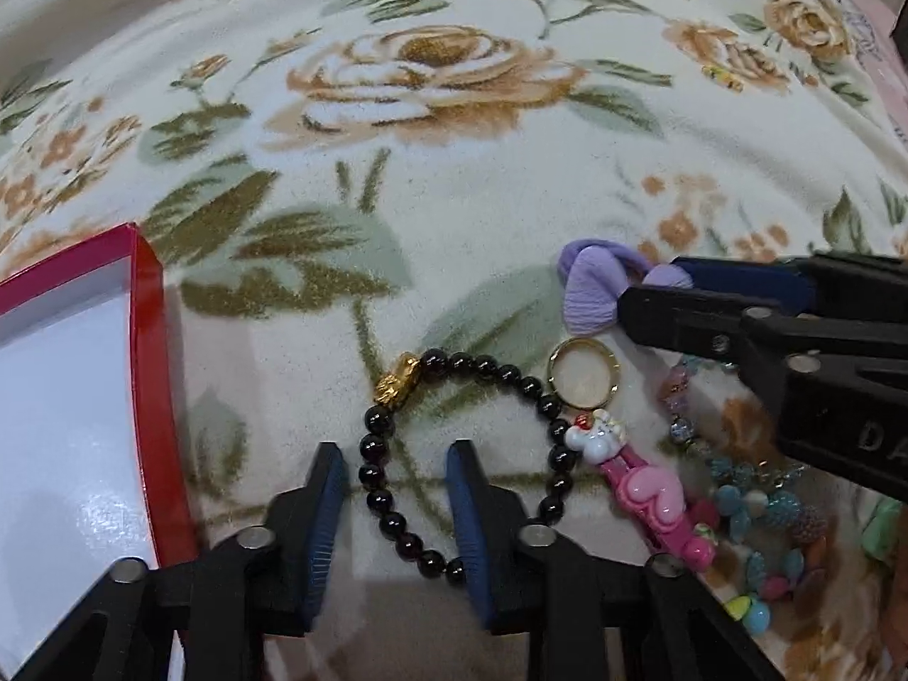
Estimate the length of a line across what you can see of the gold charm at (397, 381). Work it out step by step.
Actual size ≈ 1.8 cm
Endpoints: (382, 405), (416, 355)
Size in pixels = √((416 − 382)² + (405 − 355)²) = 60 px
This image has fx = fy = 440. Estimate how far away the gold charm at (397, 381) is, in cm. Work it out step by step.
Distance = focal length × actual size ÷ size in pixels = 440 × 1.8 ÷ 60 = 13.2 cm
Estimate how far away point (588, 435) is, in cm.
11.2
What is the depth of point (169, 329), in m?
0.146
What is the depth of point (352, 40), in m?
0.205
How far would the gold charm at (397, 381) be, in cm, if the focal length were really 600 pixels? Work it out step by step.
Distance = focal length × actual size ÷ size in pixels = 600 × 1.8 ÷ 60 = 18.0 cm
